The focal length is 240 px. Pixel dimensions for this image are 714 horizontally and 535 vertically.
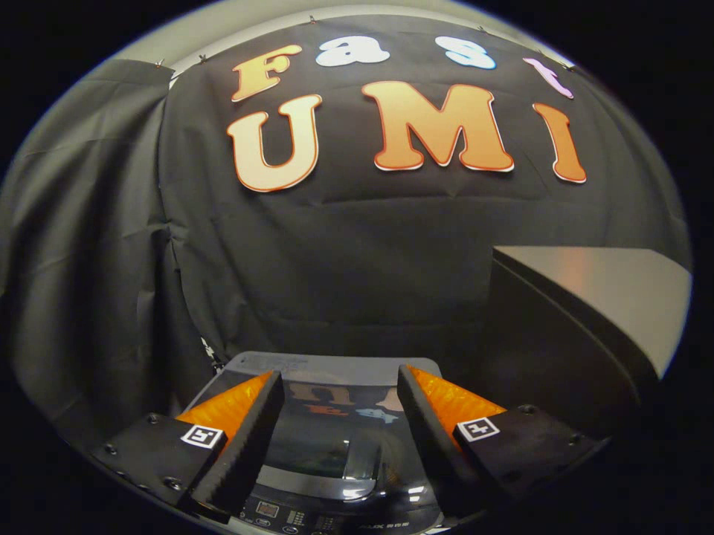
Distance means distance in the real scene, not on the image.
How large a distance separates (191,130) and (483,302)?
1195 millimetres

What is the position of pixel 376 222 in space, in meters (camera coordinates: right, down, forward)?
(0.052, -0.134, 0.621)

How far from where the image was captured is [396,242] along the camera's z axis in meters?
0.628

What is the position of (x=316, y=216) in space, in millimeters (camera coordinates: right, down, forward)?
(-109, -161, 647)

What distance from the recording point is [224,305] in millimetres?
823

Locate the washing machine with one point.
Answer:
[332, 368]

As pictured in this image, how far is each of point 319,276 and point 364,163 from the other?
38.5cm

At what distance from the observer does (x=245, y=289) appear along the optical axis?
79.5 centimetres

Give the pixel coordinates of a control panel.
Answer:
(294, 517)

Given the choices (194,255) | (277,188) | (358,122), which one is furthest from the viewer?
(194,255)

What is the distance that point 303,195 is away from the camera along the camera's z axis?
636 mm

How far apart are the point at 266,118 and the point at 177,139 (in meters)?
0.394

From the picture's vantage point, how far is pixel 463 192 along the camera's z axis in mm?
547

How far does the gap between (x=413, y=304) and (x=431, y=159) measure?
1.482 feet

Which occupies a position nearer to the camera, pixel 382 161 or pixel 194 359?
pixel 382 161

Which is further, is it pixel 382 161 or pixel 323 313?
pixel 323 313

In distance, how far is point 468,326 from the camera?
2.168 feet

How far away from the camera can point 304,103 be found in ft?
1.761

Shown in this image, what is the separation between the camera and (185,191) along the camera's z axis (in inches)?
26.34
